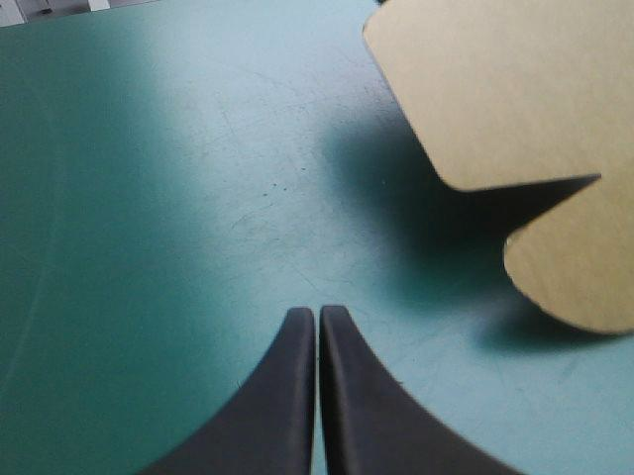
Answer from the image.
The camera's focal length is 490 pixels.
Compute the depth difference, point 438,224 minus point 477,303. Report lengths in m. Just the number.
0.050
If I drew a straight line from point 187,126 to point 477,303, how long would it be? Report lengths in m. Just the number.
0.313
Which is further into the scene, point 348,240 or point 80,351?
point 348,240
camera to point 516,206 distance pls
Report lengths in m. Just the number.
0.374
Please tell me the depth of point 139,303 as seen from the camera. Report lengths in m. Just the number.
0.333
